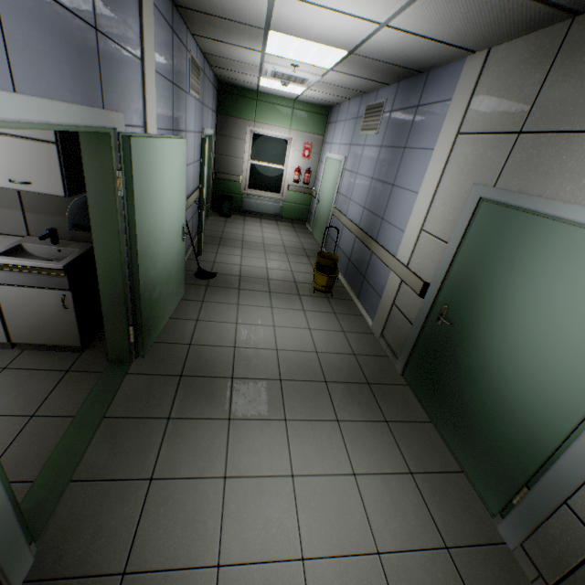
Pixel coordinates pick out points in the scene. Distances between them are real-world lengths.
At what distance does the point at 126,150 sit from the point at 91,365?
2005 millimetres

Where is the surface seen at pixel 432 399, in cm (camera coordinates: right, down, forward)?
(141, 108, 295)

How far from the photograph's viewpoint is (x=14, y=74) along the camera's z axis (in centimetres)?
116

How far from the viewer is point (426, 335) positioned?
10.3 ft

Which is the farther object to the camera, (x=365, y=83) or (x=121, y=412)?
(x=365, y=83)

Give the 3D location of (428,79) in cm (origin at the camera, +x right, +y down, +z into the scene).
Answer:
(167, -262, 359)

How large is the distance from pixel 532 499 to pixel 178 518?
7.54 feet

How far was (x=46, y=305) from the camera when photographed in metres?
2.62

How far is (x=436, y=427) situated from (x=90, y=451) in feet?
9.79

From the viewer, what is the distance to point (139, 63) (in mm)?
2379

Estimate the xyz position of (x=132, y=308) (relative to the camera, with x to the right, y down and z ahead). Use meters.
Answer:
(-1.47, 0.15, 2.68)

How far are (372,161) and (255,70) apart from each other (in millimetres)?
2795

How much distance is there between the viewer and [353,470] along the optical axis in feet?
7.69

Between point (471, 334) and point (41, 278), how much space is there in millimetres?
3732

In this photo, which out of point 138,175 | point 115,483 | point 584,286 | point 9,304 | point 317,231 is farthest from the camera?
point 317,231

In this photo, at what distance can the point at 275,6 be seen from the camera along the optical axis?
2676mm

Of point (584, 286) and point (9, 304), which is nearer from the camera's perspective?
point (584, 286)

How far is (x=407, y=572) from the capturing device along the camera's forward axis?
181 centimetres

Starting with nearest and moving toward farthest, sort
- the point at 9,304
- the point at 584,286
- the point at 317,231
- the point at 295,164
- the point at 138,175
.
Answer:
the point at 584,286, the point at 138,175, the point at 9,304, the point at 317,231, the point at 295,164

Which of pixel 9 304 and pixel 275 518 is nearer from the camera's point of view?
pixel 275 518

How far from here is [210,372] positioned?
9.87 ft

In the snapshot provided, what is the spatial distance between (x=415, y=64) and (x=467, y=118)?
1.14m

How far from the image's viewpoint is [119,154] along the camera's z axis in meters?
2.11
